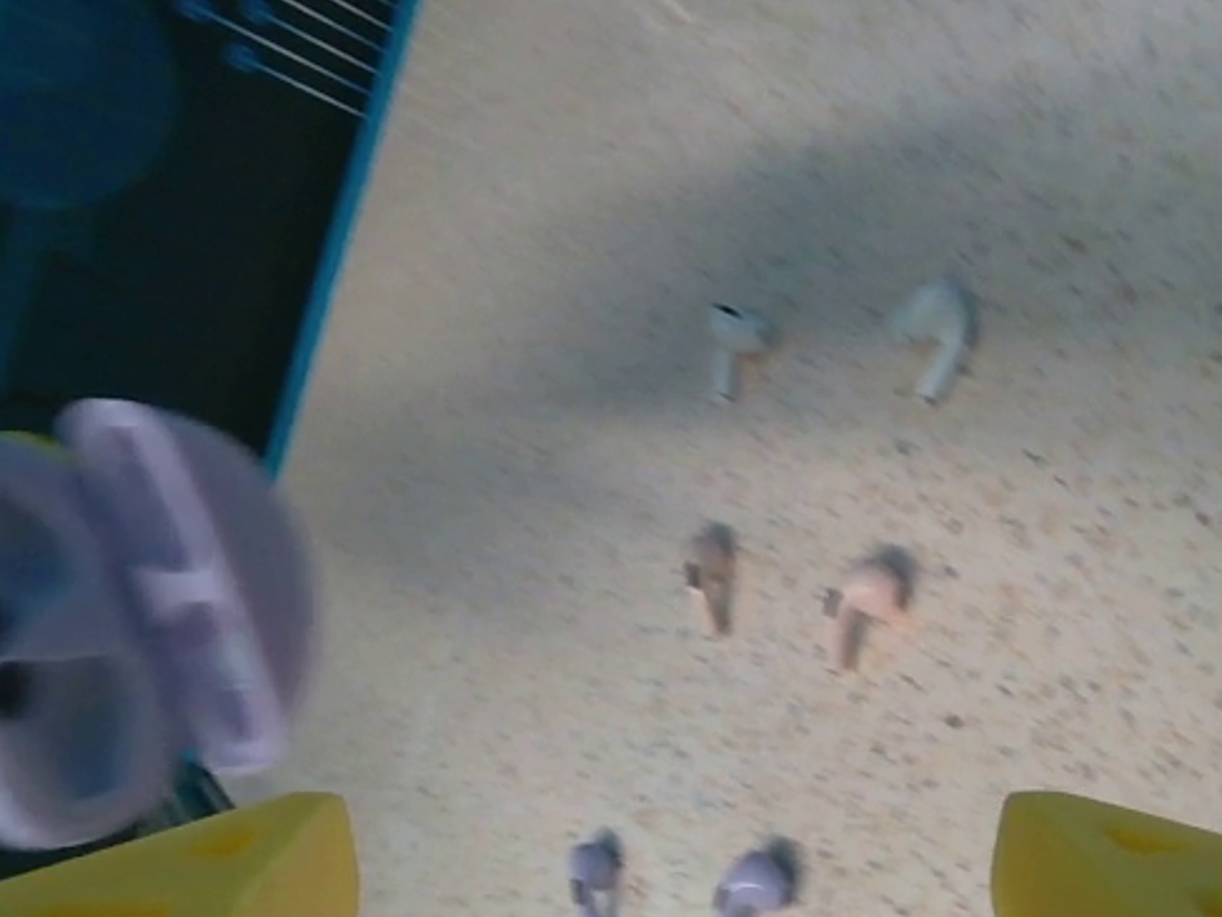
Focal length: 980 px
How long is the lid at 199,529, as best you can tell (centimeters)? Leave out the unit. 4.2
